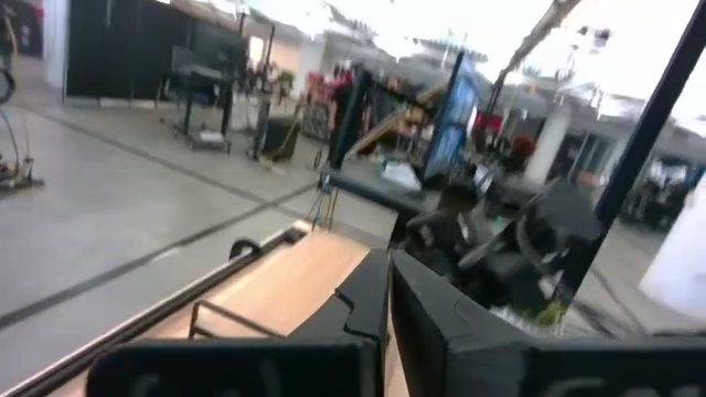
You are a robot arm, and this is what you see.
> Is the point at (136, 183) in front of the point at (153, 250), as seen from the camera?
No
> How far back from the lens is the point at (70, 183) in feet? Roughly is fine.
Approximately 8 feet
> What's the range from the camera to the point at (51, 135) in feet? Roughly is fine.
Approximately 11 feet
